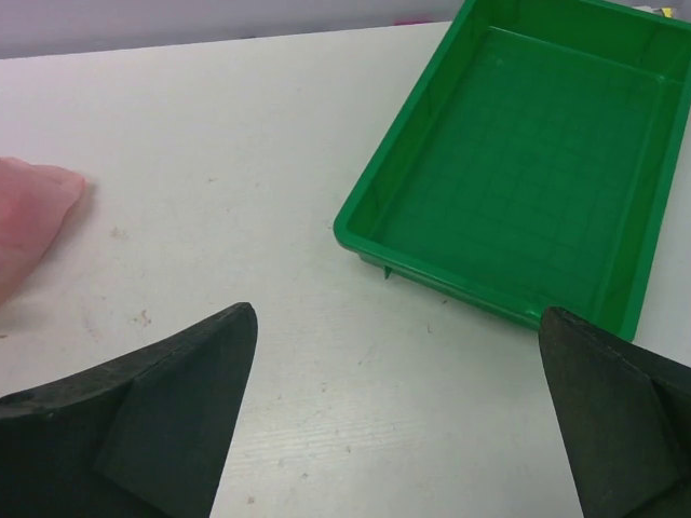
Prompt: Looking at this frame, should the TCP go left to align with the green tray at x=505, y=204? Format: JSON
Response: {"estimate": false}

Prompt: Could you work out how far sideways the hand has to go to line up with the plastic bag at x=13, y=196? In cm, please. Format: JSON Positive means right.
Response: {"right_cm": -33.6}

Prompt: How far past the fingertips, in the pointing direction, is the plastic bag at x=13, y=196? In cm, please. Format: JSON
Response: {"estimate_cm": 21.7}

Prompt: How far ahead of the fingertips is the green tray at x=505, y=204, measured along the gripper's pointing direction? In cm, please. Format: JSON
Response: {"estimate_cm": 25.4}

